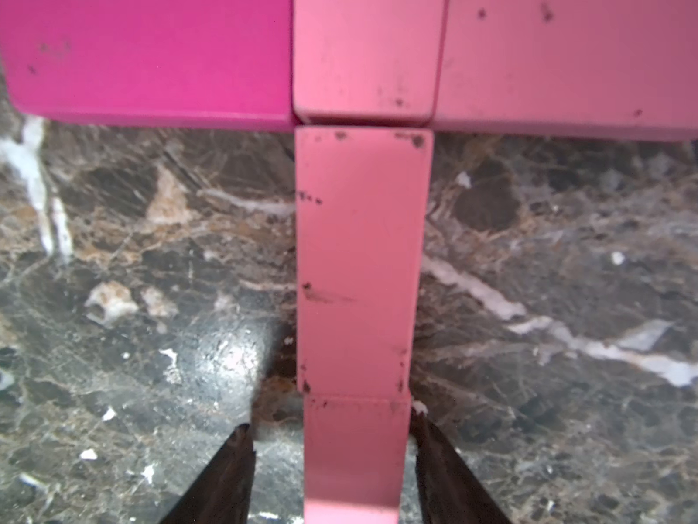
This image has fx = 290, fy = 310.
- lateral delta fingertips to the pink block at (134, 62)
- Left 0.041 m
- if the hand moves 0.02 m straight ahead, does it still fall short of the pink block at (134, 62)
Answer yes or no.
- No
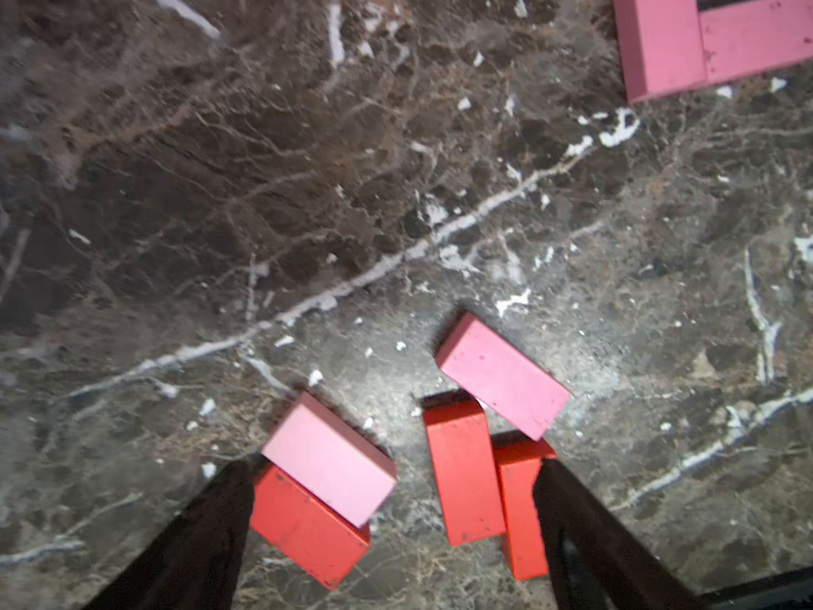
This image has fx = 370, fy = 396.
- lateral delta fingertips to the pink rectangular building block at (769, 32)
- Right 0.176 m
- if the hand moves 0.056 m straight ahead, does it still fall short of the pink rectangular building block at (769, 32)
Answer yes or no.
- Yes
